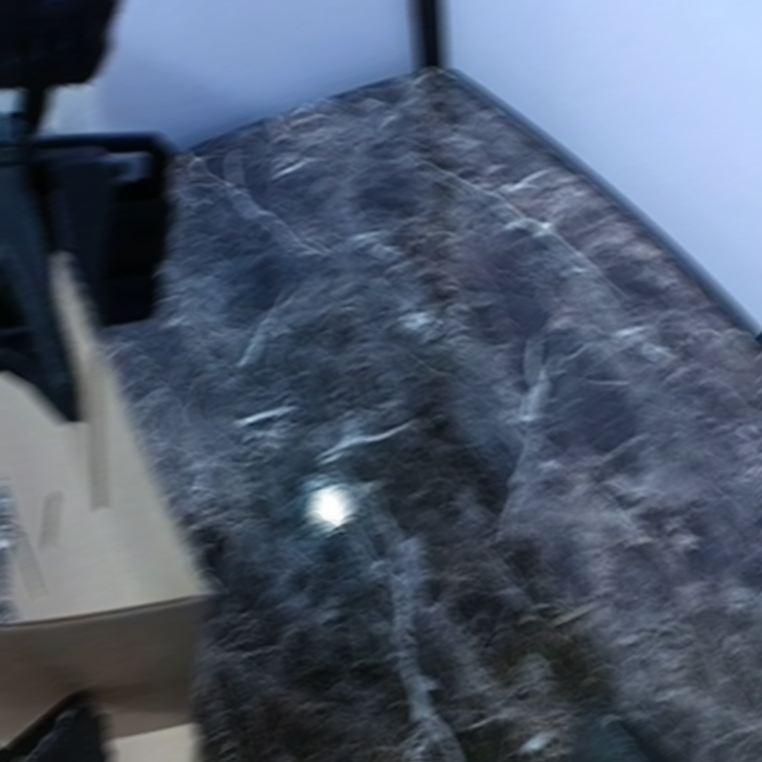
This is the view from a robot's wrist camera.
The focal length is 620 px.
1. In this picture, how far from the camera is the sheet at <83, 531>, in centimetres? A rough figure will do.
17
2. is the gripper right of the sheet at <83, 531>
Yes
